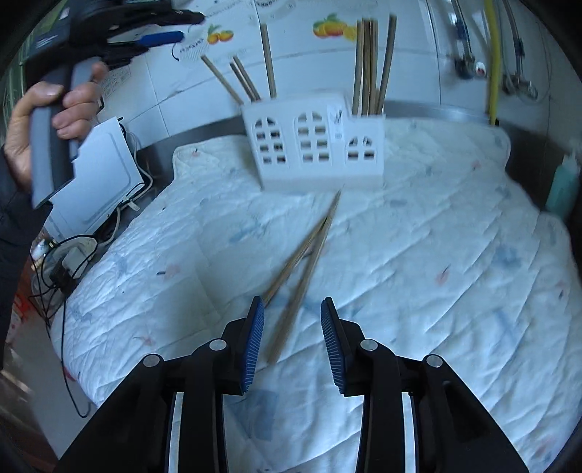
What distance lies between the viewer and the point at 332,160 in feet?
0.925

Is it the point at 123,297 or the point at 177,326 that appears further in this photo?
the point at 123,297

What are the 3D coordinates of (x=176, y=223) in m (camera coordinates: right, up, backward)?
(-0.184, 0.039, -0.329)

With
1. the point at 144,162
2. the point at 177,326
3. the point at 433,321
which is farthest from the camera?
the point at 144,162

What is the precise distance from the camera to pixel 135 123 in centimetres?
48.4

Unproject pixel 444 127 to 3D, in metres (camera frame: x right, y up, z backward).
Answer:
(0.281, 0.219, -0.293)

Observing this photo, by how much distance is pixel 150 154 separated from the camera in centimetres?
54.1

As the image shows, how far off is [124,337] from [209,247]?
151 mm

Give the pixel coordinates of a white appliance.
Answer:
(97, 178)

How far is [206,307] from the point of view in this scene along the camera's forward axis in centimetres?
19.6

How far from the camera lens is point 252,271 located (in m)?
0.221

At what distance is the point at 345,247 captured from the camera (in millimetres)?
222

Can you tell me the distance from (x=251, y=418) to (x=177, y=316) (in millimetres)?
124

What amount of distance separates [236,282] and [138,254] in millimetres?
197

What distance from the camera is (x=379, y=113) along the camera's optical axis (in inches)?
8.87

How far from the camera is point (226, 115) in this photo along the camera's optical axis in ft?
1.423

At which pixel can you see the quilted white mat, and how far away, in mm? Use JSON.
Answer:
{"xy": [418, 254], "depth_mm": 194}

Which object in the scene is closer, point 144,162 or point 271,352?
point 271,352

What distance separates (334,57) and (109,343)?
21.84 inches

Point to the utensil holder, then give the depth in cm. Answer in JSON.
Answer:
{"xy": [313, 145], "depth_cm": 27.2}
